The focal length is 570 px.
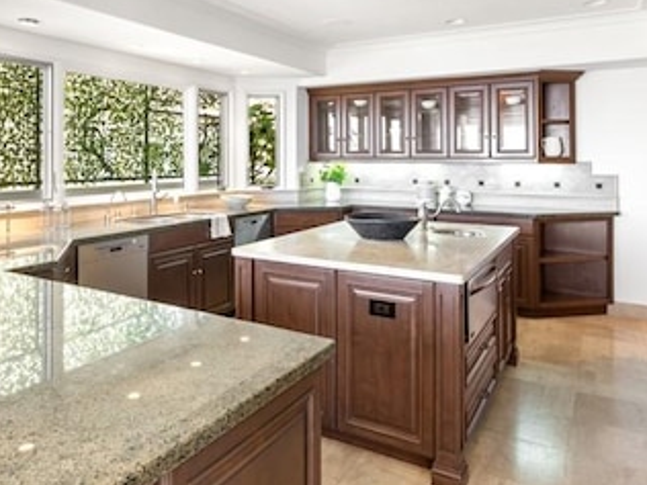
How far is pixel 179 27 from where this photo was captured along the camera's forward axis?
12.6ft

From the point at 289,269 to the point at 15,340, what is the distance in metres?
1.65

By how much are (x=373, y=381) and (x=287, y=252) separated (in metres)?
0.74

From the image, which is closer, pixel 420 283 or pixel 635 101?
pixel 420 283

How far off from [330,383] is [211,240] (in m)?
2.13

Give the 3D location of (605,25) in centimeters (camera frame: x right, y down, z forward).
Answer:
(227, -180, 490)

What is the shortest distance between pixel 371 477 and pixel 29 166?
305cm

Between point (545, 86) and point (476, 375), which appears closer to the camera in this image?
point (476, 375)

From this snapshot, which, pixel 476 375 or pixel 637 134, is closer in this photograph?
pixel 476 375

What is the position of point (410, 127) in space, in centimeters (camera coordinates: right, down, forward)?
(87, -121, 606)

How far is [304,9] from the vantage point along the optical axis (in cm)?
438

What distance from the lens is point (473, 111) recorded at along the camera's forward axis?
5859 mm

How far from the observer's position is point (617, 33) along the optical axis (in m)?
4.87

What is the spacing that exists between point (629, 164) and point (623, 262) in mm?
901

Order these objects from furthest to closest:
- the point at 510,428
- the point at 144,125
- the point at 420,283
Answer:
the point at 144,125 → the point at 510,428 → the point at 420,283

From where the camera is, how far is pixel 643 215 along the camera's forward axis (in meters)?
5.68

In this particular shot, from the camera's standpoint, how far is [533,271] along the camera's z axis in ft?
17.8

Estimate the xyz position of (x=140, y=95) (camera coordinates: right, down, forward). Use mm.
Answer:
(-1661, -1333, 4895)

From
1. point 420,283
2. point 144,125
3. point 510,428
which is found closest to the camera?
point 420,283

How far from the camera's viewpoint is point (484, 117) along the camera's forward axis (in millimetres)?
5776

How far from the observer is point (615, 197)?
5.75m

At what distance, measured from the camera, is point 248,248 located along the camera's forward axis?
3.07 m

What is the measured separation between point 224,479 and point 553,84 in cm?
550
